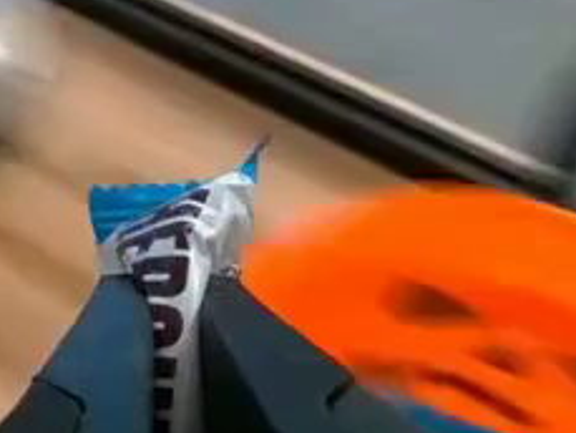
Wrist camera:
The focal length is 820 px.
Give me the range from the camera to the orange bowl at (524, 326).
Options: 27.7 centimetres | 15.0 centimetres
27.7 centimetres
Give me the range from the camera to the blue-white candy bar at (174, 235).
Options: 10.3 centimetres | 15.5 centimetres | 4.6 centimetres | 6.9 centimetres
10.3 centimetres
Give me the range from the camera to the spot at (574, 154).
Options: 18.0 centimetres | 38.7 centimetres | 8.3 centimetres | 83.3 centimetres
38.7 centimetres
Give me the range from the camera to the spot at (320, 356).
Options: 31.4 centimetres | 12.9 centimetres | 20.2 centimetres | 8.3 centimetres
8.3 centimetres
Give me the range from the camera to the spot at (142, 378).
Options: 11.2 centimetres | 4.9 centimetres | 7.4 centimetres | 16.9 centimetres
7.4 centimetres
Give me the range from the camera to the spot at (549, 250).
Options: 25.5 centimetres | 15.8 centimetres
25.5 centimetres
